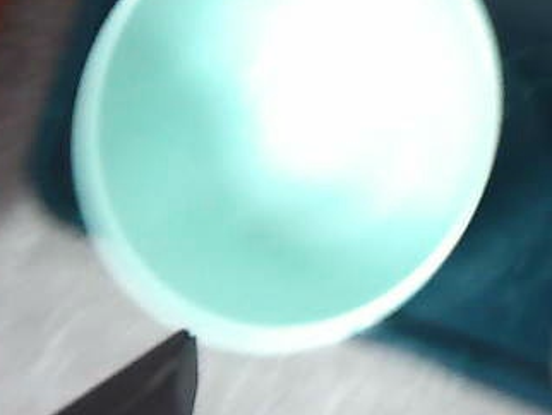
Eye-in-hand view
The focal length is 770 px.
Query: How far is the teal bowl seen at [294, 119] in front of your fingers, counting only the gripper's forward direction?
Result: about 149mm
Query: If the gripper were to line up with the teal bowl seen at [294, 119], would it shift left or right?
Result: left
